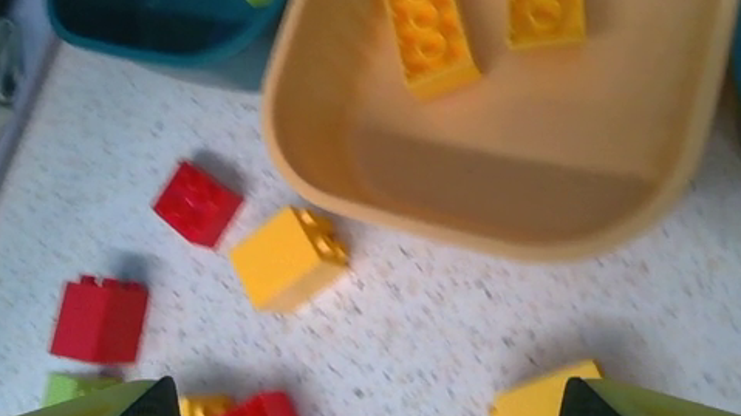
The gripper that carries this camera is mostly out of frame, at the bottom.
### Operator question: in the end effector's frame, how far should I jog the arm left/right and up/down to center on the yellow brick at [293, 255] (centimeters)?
3.1 cm left, 7.3 cm down

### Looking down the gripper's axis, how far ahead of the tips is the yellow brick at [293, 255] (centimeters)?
Around 15.7 cm

